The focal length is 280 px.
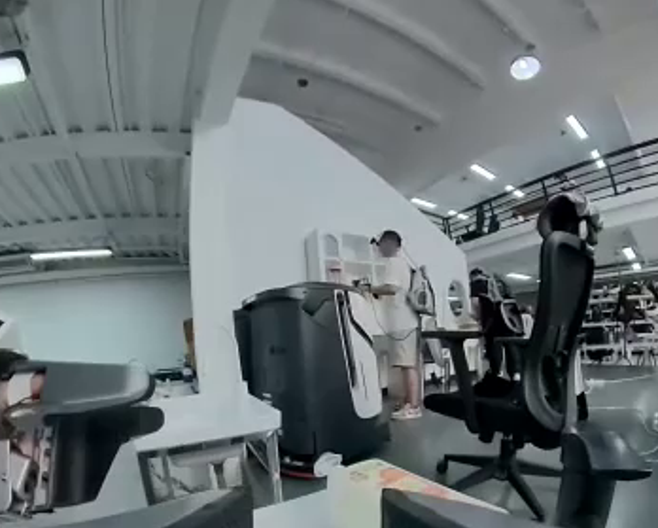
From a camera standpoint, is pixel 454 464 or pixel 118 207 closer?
pixel 454 464

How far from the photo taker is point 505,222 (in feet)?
20.026

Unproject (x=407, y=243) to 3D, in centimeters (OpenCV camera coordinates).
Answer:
(105.7, -30.2, 392.8)

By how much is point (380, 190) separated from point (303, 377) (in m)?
3.163

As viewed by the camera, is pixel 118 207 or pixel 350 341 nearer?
pixel 350 341

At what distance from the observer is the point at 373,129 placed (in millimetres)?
7095

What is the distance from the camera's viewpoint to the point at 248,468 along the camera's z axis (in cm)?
137.2

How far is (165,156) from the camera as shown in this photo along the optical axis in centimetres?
228.1

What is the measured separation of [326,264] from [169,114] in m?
1.940

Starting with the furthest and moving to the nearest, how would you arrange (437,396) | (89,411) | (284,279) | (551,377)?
(284,279), (437,396), (551,377), (89,411)

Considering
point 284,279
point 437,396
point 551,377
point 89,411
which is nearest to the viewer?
point 89,411

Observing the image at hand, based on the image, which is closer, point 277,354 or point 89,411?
point 89,411

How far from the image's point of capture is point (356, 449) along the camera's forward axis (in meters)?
1.379

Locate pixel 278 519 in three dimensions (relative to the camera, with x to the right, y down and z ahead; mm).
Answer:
(-67, 345, 284)

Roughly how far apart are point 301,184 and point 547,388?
119.96 inches

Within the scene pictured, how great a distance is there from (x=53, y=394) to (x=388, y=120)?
25.312 feet

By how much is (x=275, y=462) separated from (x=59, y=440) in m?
0.851

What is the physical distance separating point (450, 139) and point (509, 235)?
2.668m

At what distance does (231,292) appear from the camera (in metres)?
1.780

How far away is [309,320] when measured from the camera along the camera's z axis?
146.7cm

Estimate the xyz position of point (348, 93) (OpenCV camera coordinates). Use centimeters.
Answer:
(43.5, -360.3, 598.6)

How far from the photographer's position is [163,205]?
134.39 inches

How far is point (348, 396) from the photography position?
1457 millimetres
